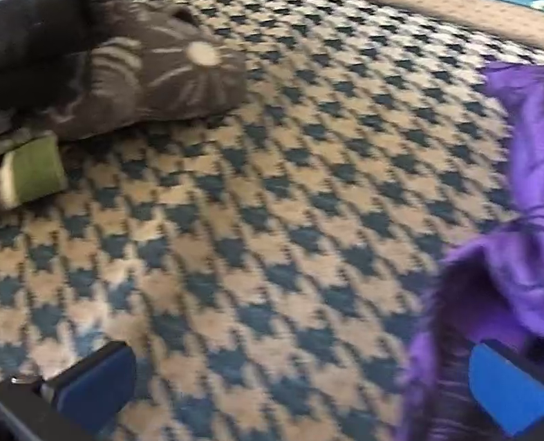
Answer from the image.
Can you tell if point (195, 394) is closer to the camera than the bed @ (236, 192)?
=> Yes
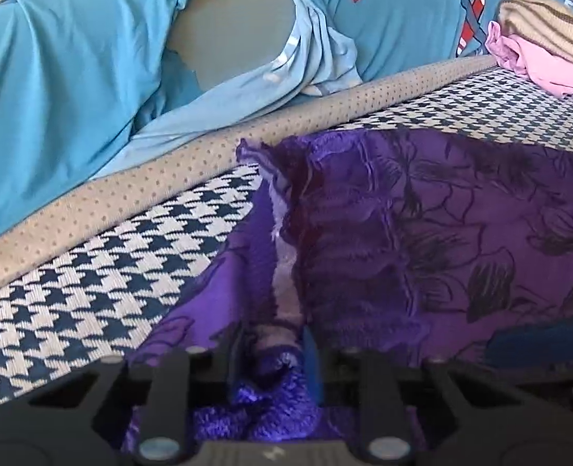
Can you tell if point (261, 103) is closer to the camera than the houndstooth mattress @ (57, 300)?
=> No
